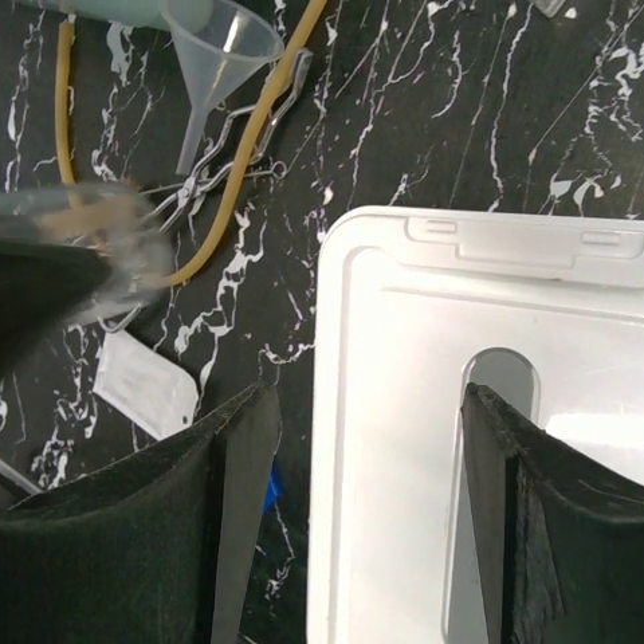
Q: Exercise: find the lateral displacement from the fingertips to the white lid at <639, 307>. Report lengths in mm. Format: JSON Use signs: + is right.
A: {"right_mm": 110}
